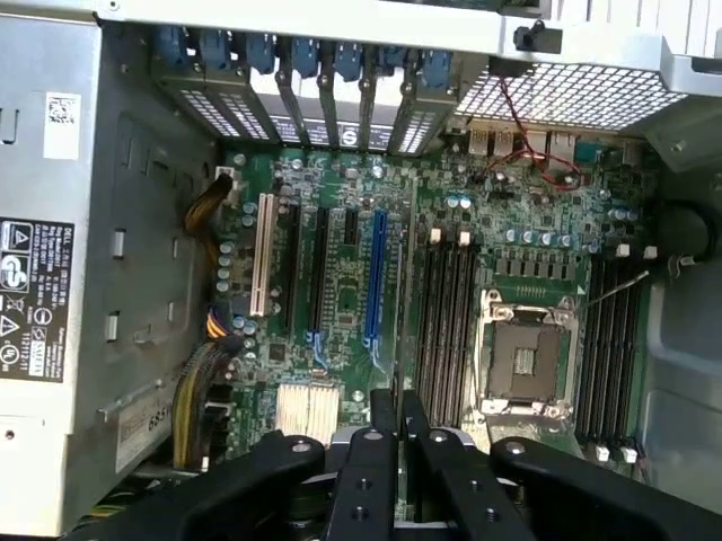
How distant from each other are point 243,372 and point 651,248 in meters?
0.30

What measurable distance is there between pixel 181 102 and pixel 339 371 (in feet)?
0.67

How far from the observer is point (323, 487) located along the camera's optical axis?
0.10 meters

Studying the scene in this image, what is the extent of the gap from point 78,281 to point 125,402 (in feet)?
0.24

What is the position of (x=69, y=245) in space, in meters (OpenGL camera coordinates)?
(-0.115, 0.012, -0.175)

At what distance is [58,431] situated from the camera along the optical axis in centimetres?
17.7

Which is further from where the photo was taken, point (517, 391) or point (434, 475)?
point (517, 391)

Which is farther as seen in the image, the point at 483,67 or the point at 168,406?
the point at 168,406

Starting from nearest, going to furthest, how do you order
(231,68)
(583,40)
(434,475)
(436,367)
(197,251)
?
(434,475) < (583,40) < (231,68) < (197,251) < (436,367)

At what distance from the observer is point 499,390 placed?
0.33 m

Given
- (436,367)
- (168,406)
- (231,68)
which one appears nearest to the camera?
(231,68)

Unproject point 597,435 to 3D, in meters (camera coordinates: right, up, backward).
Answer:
(0.176, -0.119, -0.327)

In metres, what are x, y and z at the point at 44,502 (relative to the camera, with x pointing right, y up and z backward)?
(-0.128, -0.092, -0.179)

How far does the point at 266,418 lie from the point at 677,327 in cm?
29.7

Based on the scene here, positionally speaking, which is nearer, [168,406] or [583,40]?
[583,40]

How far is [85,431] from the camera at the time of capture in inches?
7.42

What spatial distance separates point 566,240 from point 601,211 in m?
0.04

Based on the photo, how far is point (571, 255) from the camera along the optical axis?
0.33 meters

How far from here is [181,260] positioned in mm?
274

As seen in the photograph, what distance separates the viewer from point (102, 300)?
0.19 meters

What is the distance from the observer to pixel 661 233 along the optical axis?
323mm

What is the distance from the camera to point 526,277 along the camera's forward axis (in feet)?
1.07

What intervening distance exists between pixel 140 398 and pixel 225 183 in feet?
0.42
